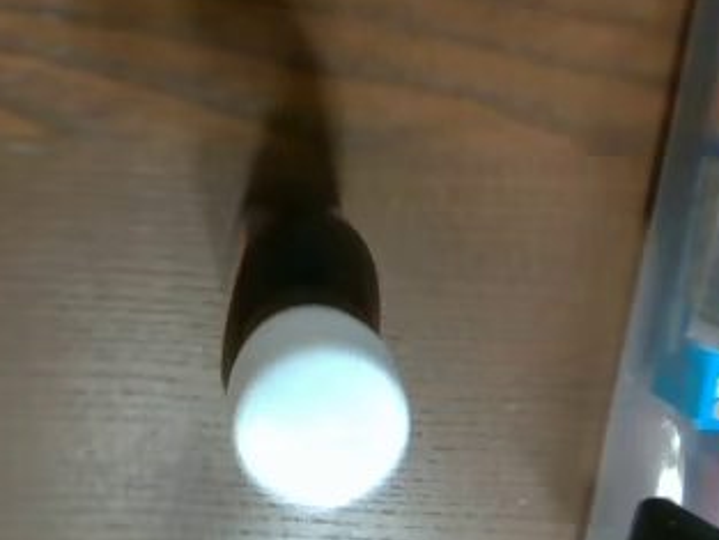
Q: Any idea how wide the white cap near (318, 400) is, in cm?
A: 2.7
